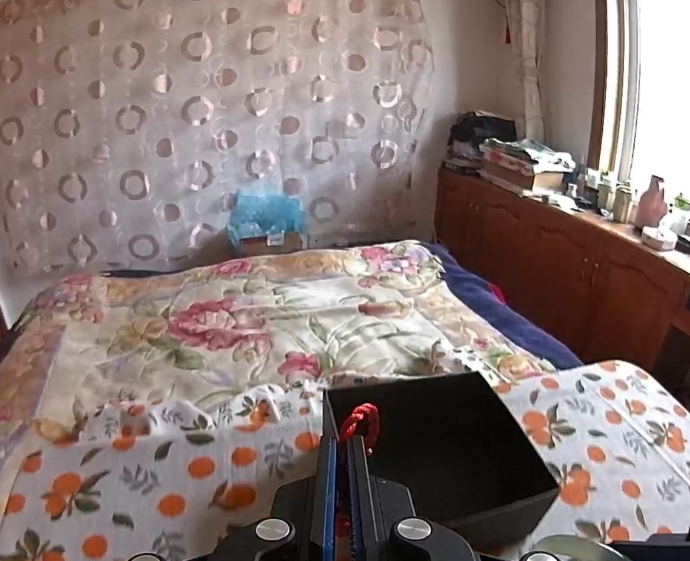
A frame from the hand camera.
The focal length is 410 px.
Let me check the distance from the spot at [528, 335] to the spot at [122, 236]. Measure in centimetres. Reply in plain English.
In the real scene, the spot at [528, 335] and the spot at [122, 236] are separated by 179.9cm, point to point.
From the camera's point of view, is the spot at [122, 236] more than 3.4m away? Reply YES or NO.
NO
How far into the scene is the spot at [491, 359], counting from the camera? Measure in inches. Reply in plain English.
Along the camera's viewing axis, the spot at [491, 359] is 36.0in out.
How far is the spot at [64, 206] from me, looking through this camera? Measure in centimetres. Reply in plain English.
The spot at [64, 206] is at a depth of 163.0cm.
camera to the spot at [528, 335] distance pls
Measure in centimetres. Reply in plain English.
The spot at [528, 335] is at a depth of 103.1cm.
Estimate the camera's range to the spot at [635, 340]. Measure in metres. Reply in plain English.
From the lens, the spot at [635, 340] is about 1.167m away.
